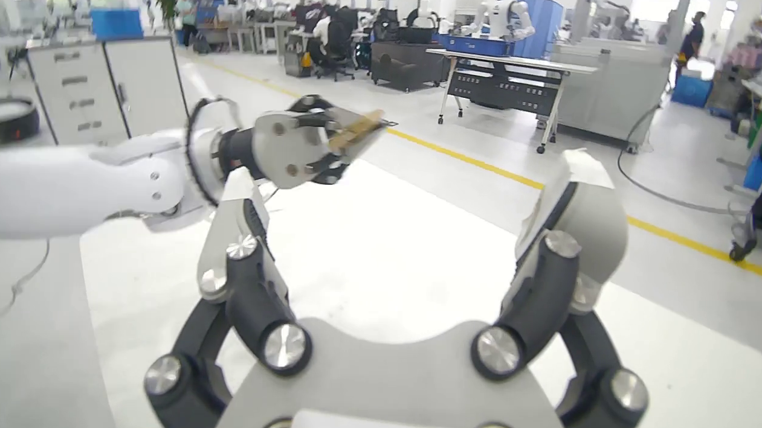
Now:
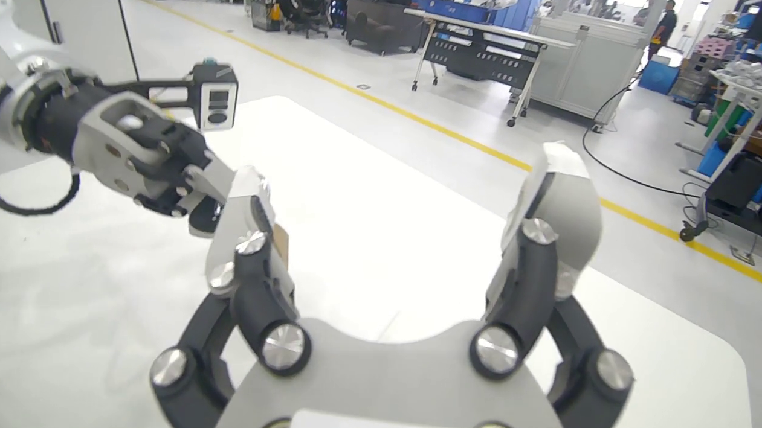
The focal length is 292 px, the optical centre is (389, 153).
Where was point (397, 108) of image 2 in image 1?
[426, 141]
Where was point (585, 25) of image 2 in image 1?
[606, 48]
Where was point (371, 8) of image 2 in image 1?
[394, 49]
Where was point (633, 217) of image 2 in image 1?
[678, 240]
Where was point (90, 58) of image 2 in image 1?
[150, 114]
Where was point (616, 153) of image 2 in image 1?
[654, 173]
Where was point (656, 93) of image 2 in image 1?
[691, 107]
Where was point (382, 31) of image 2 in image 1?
[406, 70]
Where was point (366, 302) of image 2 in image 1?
[421, 323]
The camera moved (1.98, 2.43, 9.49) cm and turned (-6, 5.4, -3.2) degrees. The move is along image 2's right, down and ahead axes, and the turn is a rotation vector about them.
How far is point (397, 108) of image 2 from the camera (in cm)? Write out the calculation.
In image 1: (426, 141)
Lens distortion: small
With the camera's turn undone = (426, 141) rotated by (6, -5.4, 3.2) degrees = (400, 112)
Disparity in y = 112 − 108 = 4 px, too small to triangulate
Estimated depth ≈ 261.4 cm
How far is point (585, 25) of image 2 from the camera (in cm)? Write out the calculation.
In image 1: (606, 48)
Lens distortion: small
With the camera's turn undone = (606, 48) rotated by (6, -5.4, 3.2) degrees = (580, 32)
Disparity in y = 32 − 25 = 7 px, too small to triangulate
Estimated depth ≈ 239.7 cm
